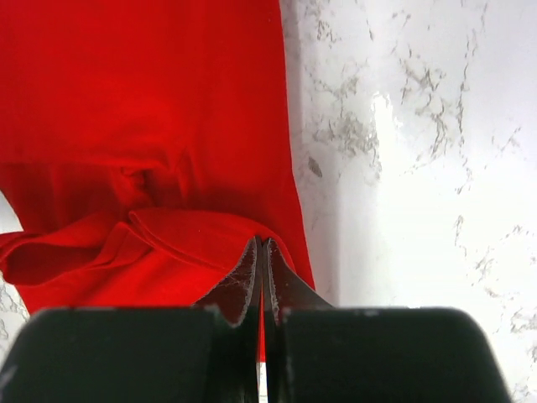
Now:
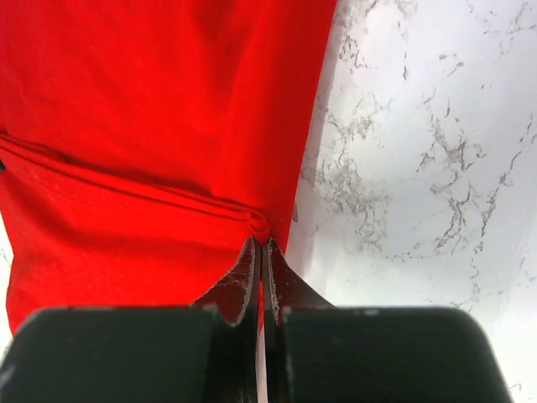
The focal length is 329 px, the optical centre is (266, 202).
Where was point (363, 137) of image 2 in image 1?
[354, 92]
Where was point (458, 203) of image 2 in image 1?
[437, 115]
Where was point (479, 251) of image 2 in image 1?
[462, 143]
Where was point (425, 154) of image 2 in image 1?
[404, 89]
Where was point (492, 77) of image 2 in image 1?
[433, 19]
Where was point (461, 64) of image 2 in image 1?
[409, 16]
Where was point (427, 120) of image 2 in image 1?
[397, 64]
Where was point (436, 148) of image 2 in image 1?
[410, 81]
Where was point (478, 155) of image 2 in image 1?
[441, 76]
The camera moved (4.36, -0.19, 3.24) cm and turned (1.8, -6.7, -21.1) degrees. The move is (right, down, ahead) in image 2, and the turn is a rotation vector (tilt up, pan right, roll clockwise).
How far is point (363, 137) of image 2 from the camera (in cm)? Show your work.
In image 1: (354, 92)
Lens distortion: small
Corrected for the turn = (354, 92) rotated by (-1.8, 6.7, 21.1) degrees = (429, 146)
Parallax in x = 429 - 363 = 66 px
Pixels from centre = 429 - 266 = 163 px
Depth = (focal length × move right - pixels from centre × move ahead) / parallax = (329 × 4.36 - 163 × 3.24) / 66 = (1434.44 - 528.12) / 66 = 906.32 / 66 = 13.7 cm
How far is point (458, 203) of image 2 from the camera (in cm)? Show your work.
In image 1: (437, 115)
Lens distortion: small
Corrected for the turn = (437, 115) rotated by (-1.8, 6.7, 21.1) degrees = (508, 199)
Parallax in x = 508 - 458 = 50 px
Pixels from centre = 508 - 266 = 242 px
Depth = (focal length × move right - pixels from centre × move ahead) / parallax = (329 × 4.36 - 242 × 3.24) / 50 = (1434.44 - 784.08) / 50 = 650.36 / 50 = 13.0 cm
